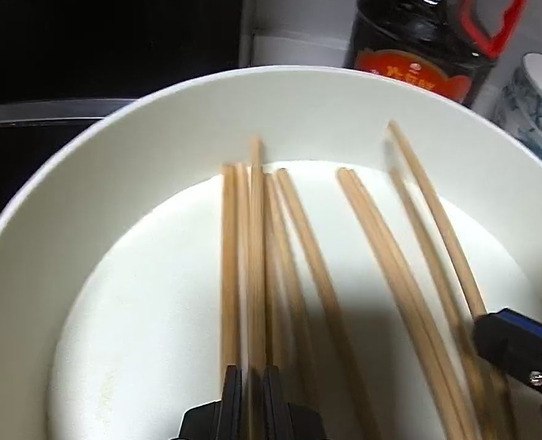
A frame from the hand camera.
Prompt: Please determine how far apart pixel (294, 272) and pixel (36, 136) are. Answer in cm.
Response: 23.0 cm

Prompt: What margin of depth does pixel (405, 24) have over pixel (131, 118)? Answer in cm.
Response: 4.5 cm

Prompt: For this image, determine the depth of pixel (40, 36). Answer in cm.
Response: 21.6 cm

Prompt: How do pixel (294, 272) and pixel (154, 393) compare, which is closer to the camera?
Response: pixel (154, 393)

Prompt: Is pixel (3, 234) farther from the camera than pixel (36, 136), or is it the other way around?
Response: pixel (36, 136)

